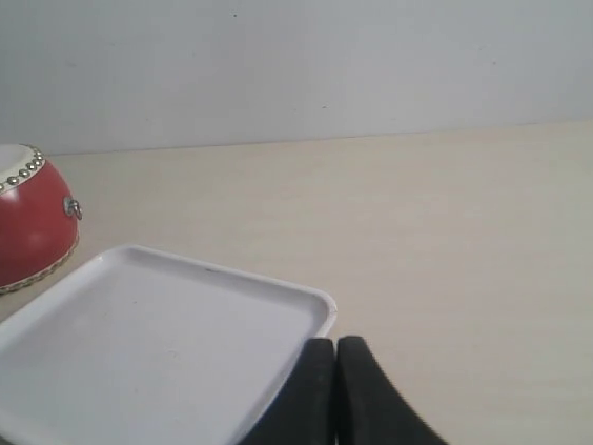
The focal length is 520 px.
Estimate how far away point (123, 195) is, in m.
0.622
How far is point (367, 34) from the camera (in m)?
0.611
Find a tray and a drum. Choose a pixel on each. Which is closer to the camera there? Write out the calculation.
Tray: at (135, 372), depth ≈ 37.4 cm
Drum: at (37, 213), depth ≈ 46.5 cm
Depths: 37.4 < 46.5
Closer to the camera: tray
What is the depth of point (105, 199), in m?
0.620
